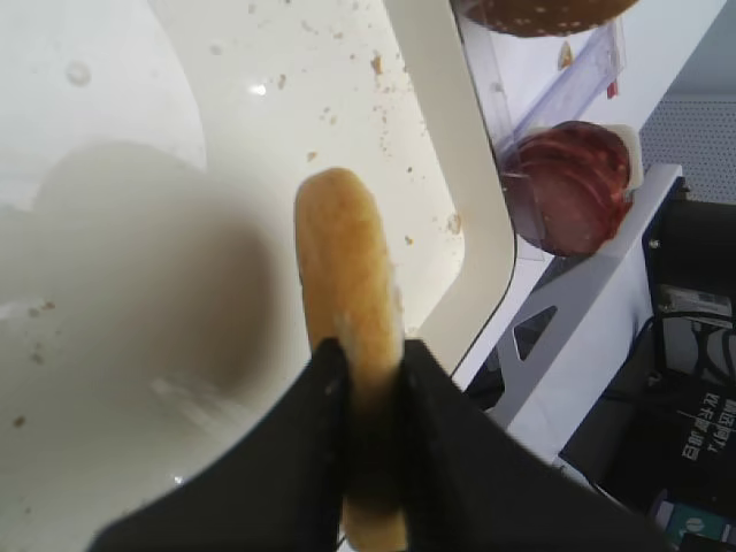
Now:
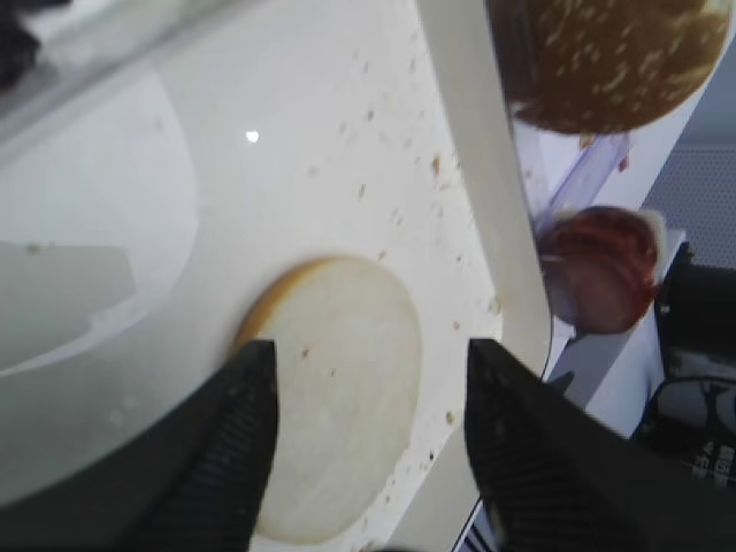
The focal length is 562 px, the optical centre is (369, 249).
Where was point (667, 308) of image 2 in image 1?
[657, 243]
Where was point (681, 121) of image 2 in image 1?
[686, 46]
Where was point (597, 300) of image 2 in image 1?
[562, 219]
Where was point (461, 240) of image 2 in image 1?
[413, 152]
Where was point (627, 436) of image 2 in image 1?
[609, 376]
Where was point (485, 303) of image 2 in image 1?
[444, 220]
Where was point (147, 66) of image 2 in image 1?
out of view
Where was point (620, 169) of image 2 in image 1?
[609, 95]
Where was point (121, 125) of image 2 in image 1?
out of view
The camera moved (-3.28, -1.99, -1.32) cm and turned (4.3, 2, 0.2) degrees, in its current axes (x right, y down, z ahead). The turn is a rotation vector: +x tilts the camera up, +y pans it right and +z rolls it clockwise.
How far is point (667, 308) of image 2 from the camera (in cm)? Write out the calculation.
Match in image 1: (657, 243)
Lens distortion: small
With the camera's turn undone = (657, 243) rotated by (-4.3, -2, -0.2) degrees = (633, 284)
Disparity in x = 633 − 667 = -34 px
Pixels from centre = 633 − 369 = 264 px
Depth = (focal length × move right − pixels from centre × move ahead) / disparity = (562 × (-3.28) − 264 × (-1.32)) / (-34) = (-1843.36 − (-348.48)) / (-34) = -1494.88 / (-34) = 44.0 cm
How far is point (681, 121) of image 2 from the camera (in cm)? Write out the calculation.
Match in image 1: (686, 46)
Lens distortion: small
With the camera's turn undone = (686, 46) rotated by (-4.3, -2, -0.2) degrees = (653, 95)
Disparity in x = 653 − 681 = -28 px
Pixels from centre = 653 − 369 = 284 px
Depth = (focal length × move right − pixels from centre × move ahead) / disparity = (562 × (-3.28) − 284 × (-1.32)) / (-28) = (-1843.36 − (-374.88)) / (-28) = -1468.48 / (-28) = 52.4 cm
